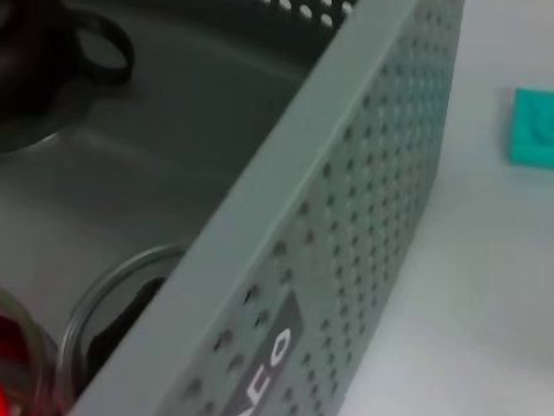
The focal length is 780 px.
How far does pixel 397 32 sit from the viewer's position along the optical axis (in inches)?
5.55

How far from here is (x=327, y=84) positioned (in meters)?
0.133

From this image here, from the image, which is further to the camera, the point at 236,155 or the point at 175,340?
the point at 236,155

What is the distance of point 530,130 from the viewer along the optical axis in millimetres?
310

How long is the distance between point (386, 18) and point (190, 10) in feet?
0.744

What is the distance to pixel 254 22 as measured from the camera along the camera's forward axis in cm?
34.1

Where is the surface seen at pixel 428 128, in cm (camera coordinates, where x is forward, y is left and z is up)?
(24.0, -4.7, 2.5)

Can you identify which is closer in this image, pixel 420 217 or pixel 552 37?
pixel 420 217

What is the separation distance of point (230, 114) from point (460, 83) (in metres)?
0.102

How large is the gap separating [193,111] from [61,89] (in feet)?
0.185

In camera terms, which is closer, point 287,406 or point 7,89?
point 287,406

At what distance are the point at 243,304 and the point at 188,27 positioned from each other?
24.8 cm

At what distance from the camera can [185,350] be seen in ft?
0.354

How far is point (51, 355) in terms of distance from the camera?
0.247 meters

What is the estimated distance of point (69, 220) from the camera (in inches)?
12.46

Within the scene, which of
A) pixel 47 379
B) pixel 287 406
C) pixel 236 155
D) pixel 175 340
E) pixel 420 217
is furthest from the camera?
pixel 236 155

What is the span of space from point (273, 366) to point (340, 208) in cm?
3.8

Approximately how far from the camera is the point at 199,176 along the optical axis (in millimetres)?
322

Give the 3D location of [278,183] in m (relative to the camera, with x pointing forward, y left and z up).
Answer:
(0.122, 0.000, 0.004)

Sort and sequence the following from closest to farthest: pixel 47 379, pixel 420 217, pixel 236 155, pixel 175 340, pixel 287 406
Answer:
1. pixel 175 340
2. pixel 287 406
3. pixel 47 379
4. pixel 420 217
5. pixel 236 155

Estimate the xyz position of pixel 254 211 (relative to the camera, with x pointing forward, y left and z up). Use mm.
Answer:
(120, 3, 0)

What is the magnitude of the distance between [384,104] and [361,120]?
0.054ft

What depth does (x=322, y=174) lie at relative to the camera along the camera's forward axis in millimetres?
152
